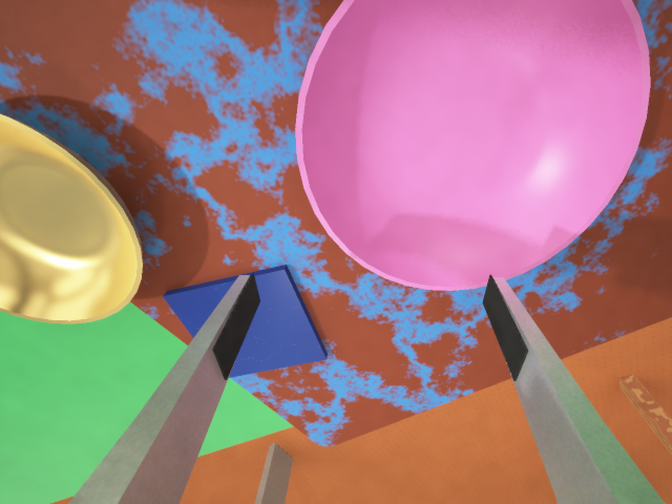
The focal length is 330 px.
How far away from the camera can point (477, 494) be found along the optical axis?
2076mm

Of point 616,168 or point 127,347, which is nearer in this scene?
point 616,168

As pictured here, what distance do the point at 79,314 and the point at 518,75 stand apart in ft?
0.993

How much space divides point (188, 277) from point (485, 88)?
0.229 metres

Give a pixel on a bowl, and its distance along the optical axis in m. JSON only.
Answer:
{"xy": [468, 130], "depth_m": 0.175}

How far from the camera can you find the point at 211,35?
172 millimetres

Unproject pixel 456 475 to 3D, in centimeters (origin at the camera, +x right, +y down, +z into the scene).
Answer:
(77.9, 140.9, 196.7)

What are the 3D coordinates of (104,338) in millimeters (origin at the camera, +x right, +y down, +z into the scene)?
(-183, 71, 294)

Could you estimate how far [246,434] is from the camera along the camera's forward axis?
13.91 inches

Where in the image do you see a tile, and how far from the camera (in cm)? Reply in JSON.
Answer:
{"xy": [271, 328], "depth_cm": 26.2}

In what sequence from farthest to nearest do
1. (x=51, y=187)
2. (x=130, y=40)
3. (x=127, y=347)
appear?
1. (x=127, y=347)
2. (x=51, y=187)
3. (x=130, y=40)

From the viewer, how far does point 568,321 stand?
9.50 inches

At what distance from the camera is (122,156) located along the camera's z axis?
0.689 feet

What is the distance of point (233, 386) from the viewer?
315 mm

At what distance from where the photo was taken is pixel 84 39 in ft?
0.592

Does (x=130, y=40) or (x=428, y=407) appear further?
(x=428, y=407)

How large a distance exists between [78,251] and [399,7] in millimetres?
247

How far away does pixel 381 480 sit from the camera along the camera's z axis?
2.046 meters

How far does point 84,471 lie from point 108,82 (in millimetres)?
435
